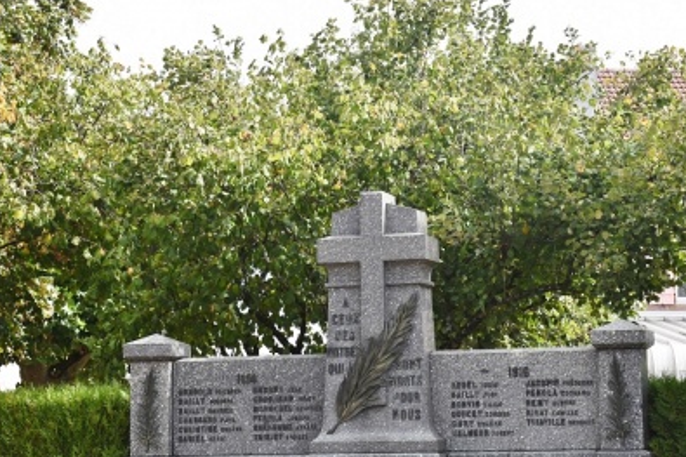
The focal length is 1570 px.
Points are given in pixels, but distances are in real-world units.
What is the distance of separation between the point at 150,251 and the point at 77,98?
520cm

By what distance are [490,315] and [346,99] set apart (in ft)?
11.9

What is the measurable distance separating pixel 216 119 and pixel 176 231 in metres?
3.06

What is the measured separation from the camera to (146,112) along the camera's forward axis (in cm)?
2388

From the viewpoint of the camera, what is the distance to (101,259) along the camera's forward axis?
78.2 feet

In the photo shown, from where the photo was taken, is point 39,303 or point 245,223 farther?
point 39,303

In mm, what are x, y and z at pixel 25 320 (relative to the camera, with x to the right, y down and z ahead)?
(-5314, 1539, 26271)

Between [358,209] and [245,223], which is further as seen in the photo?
[245,223]

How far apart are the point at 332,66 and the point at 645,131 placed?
721 centimetres

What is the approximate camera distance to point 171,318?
21.4 m

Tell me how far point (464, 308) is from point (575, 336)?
6563 millimetres

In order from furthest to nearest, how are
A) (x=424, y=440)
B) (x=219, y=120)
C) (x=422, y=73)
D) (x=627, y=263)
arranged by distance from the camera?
(x=422, y=73)
(x=219, y=120)
(x=627, y=263)
(x=424, y=440)

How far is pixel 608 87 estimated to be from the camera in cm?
3881

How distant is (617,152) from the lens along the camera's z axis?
67.8ft

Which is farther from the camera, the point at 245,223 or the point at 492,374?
the point at 245,223

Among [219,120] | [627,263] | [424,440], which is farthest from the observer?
[219,120]

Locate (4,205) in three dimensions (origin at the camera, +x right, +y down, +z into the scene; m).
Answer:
(-4.90, -0.33, 22.76)

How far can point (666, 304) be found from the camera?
4050cm

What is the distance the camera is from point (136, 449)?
17.0 metres

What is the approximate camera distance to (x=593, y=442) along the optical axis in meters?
15.7

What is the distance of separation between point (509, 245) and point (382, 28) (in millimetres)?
10385

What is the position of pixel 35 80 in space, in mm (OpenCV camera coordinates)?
(-4876, -2341, 24971)

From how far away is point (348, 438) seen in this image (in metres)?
16.1
